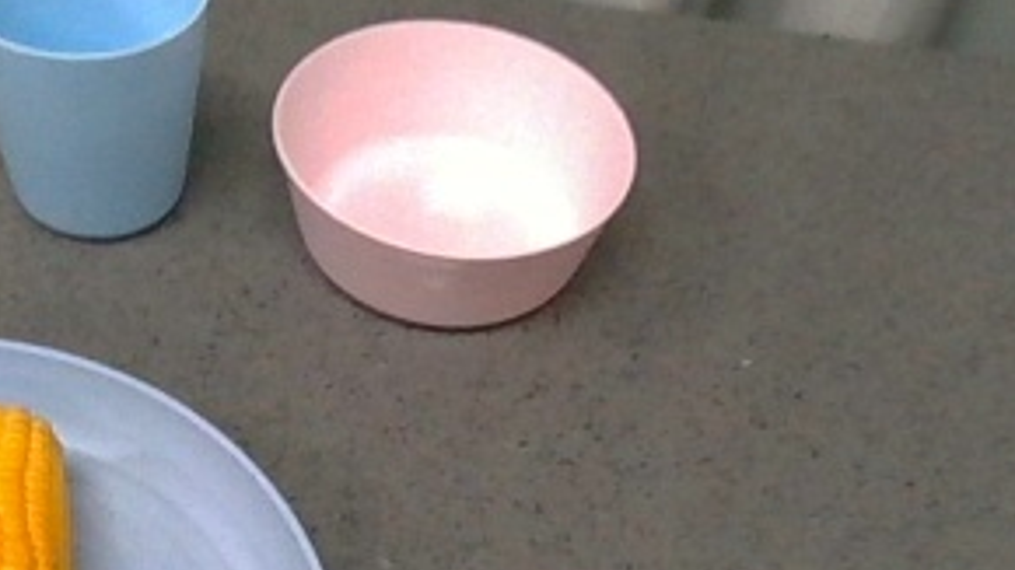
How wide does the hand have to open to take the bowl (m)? 0.116
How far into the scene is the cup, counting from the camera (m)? 0.456
